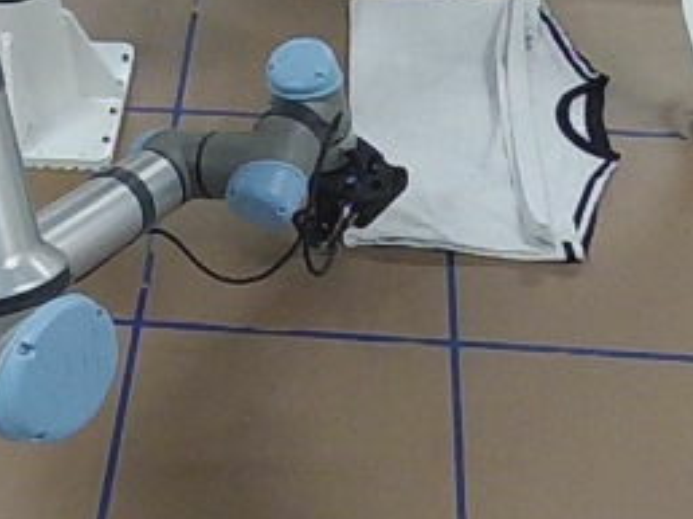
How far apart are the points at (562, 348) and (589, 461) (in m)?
0.159
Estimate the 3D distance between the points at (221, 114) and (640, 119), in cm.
62.6
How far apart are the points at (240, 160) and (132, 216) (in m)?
0.128
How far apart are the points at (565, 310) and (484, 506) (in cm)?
31.2
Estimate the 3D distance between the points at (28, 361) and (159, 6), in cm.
110.1
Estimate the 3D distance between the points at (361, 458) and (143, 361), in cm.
29.3
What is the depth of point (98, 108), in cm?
145.8
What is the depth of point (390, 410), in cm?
118.6
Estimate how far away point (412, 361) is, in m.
1.223
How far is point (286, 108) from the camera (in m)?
1.041
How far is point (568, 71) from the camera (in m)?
1.539
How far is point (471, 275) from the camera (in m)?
1.310
